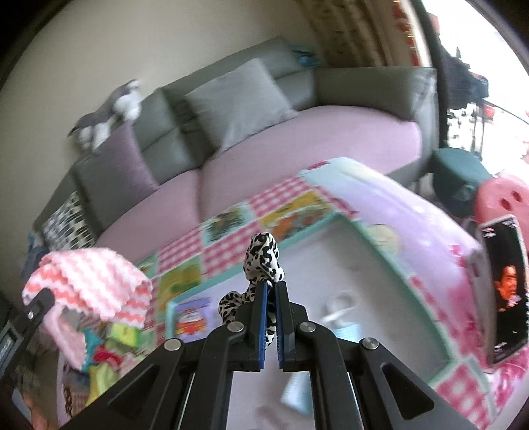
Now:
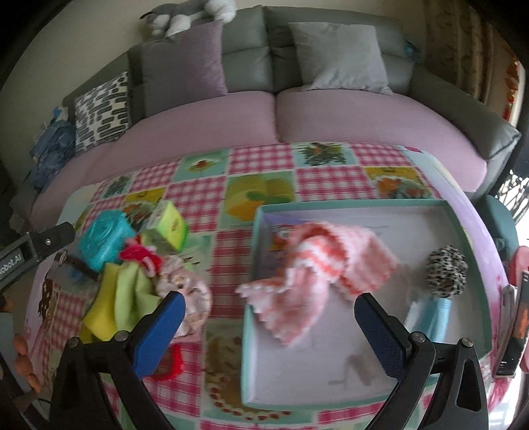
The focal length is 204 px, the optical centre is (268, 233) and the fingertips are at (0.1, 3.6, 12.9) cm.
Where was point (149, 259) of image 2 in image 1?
[112, 359]
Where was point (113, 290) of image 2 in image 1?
[95, 384]
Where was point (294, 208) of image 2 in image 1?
[199, 291]
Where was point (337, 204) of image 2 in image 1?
[232, 272]
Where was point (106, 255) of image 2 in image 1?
[87, 361]
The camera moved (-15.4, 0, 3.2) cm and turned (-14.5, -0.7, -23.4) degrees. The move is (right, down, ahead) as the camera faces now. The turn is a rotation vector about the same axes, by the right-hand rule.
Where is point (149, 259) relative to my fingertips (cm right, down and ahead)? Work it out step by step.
In image 1: (112, 359)
Lens distortion: too large to triangulate
Depth: about 19.8 cm
Right of the camera: about -13.2 cm
Down from the camera: about 2.9 cm
Offset = (right, down, depth) - fingertips = (-13.2, 2.9, 19.8) - (0.1, 3.6, 12.9) = (-13.3, -0.7, 6.9) cm
Between the fingers? no
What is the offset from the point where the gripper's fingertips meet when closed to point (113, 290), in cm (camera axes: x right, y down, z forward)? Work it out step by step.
In image 1: (95, 384)
Lens distortion: too large to triangulate
Depth: about 17.0 cm
Right of the camera: about -17.1 cm
Down from the camera: about 6.2 cm
Offset = (right, down, depth) - fingertips = (-17.1, 6.2, 17.0) - (0.1, 3.6, 12.9) = (-17.2, 2.6, 4.1) cm
Between the fingers? no
